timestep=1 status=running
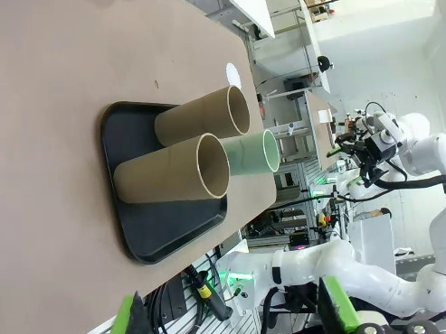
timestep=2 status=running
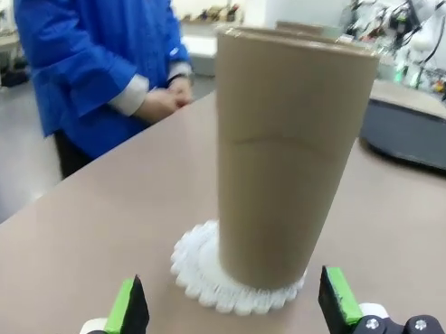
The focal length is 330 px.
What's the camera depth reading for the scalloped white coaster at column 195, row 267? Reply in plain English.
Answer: Depth: 22.2 centimetres.
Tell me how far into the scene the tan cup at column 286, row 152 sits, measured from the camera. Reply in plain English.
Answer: It's 14.7 centimetres away.
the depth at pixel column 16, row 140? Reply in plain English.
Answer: Roughly 237.8 centimetres.
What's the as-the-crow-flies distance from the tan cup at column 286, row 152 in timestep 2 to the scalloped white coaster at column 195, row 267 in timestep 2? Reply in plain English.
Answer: Close to 11.8 centimetres.
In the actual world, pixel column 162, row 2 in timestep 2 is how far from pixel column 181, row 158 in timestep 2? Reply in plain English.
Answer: Looks like 47.8 centimetres.
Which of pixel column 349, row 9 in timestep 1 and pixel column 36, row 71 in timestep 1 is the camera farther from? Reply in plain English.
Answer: Looks like pixel column 349, row 9 in timestep 1.
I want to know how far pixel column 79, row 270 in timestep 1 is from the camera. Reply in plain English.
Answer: 37.9 centimetres, roughly.
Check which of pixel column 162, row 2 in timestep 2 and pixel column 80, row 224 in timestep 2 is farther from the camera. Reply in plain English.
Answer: I think pixel column 162, row 2 in timestep 2.
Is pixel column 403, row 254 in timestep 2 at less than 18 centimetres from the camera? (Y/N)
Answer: N
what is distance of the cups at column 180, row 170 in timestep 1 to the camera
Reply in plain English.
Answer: Its depth is about 40.6 centimetres.
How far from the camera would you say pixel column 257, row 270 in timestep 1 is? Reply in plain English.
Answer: That's 101.2 centimetres.
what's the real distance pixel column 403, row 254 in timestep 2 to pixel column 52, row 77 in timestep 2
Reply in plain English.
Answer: I get 58.4 centimetres.
